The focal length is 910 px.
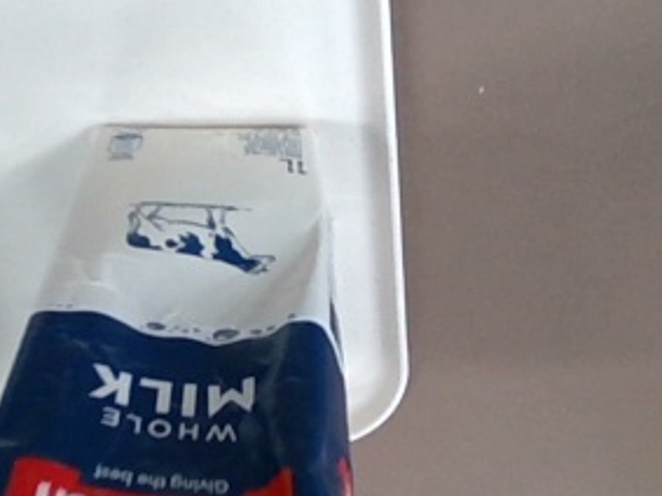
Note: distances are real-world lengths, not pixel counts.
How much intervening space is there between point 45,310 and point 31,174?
0.11 metres

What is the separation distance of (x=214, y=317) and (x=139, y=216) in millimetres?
48

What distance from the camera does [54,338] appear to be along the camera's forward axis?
0.20 metres

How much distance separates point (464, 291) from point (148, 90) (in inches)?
5.45

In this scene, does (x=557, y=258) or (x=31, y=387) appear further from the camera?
(x=557, y=258)

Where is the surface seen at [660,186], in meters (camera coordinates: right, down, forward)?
(0.112, -0.021, 0.334)

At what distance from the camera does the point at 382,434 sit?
14.83 inches

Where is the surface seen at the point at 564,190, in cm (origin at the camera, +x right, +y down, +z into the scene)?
(8.0, -1.9, 33.2)

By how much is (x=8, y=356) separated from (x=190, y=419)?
0.19m

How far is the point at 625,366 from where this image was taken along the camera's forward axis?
37.0 cm

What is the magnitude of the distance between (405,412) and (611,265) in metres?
0.10

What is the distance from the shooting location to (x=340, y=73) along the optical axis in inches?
11.81

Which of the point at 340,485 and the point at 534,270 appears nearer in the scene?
the point at 340,485

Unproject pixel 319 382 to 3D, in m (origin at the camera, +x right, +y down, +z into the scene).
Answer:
(-0.003, 0.029, 0.195)

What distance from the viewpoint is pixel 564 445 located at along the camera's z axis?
387 mm

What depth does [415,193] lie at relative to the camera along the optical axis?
1.073 ft

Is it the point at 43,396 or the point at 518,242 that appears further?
the point at 518,242

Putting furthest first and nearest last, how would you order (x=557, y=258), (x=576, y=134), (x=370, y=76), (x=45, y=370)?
(x=557, y=258), (x=576, y=134), (x=370, y=76), (x=45, y=370)

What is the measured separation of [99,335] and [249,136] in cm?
11.2

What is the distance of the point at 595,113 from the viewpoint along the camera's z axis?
0.32m

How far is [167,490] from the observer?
163 mm

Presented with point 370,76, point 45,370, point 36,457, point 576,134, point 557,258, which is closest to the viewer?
point 36,457

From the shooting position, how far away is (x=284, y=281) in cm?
22.3
